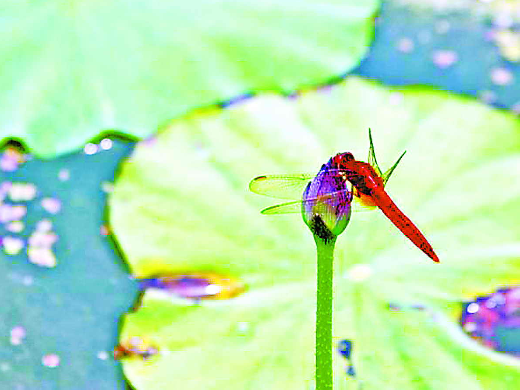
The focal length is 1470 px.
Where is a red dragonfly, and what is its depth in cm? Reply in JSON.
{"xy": [360, 189], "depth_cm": 34.6}
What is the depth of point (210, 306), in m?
0.388
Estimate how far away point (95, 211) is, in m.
0.420
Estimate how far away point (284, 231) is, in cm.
40.4
